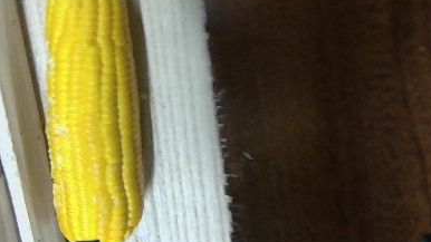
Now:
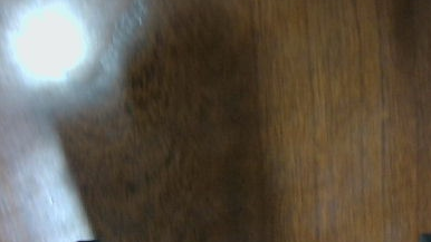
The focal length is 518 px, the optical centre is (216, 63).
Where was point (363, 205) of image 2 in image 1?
out of view
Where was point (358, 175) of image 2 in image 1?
out of view
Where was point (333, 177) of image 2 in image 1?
out of view
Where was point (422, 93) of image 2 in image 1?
out of view
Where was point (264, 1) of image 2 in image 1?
out of view
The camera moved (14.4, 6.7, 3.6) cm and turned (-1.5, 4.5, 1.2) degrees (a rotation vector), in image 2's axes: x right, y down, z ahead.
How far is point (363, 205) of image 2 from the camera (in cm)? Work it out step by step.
Match in image 1: out of view, so can't triangulate
Depth by eye ~ 22.7 cm
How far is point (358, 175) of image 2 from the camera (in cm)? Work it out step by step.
Match in image 1: out of view, so can't triangulate
Depth by eye ~ 22.3 cm
